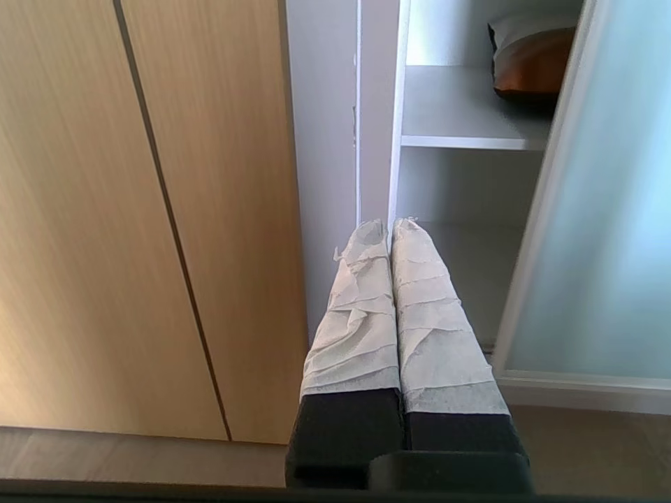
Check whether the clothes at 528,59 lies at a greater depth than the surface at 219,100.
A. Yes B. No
A
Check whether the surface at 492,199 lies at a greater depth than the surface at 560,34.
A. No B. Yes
B
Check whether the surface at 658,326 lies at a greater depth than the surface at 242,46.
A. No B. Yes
B
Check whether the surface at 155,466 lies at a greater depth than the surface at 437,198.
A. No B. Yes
A
